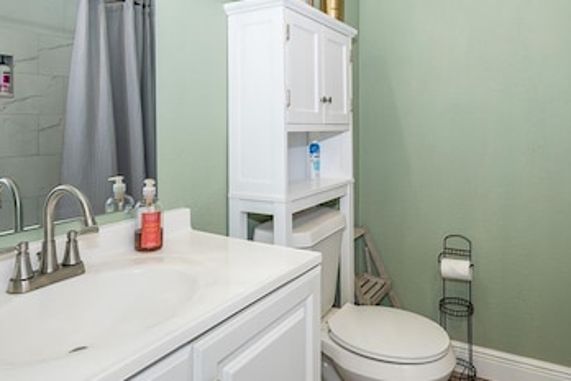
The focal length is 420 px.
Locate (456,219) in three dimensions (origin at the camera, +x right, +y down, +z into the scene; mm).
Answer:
(833, 124, 2065)

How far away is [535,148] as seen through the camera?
1.85 m

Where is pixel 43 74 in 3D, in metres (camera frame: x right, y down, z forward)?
(-0.57, -0.28, 0.97)

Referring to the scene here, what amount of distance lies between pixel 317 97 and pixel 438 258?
1076 millimetres

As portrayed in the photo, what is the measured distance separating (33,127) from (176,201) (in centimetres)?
47

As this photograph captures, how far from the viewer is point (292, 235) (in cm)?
148

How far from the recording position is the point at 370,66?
2164 millimetres

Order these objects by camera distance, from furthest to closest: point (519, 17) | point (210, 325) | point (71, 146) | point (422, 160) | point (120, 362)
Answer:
point (422, 160) → point (519, 17) → point (71, 146) → point (210, 325) → point (120, 362)

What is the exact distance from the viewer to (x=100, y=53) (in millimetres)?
1077

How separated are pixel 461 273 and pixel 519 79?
2.97ft

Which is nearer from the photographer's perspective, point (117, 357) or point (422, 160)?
point (117, 357)

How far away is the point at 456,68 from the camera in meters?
1.95

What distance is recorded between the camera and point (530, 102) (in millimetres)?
1827

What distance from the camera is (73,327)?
0.91 meters

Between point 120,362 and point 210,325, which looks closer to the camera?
point 120,362

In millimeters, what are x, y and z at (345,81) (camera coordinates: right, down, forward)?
(266, -490, 1796)

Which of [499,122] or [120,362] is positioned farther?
[499,122]

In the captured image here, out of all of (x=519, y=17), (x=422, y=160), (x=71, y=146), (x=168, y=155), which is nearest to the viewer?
(x=71, y=146)

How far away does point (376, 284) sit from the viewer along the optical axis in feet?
7.16

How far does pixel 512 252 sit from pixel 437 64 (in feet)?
3.08

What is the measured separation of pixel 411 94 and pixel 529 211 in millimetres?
755

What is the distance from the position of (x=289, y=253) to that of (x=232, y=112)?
0.61 metres

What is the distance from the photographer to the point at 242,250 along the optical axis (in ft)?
3.76
